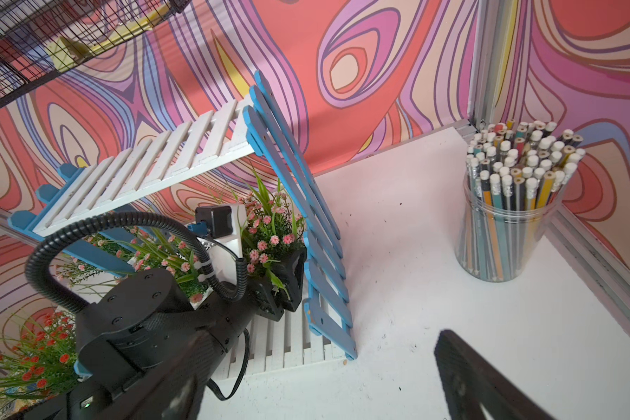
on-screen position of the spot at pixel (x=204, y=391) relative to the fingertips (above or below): Below.
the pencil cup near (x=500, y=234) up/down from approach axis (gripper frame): Down: 4.8 cm.
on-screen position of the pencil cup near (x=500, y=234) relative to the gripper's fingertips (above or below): Above.
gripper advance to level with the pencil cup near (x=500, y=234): 15.5 cm.
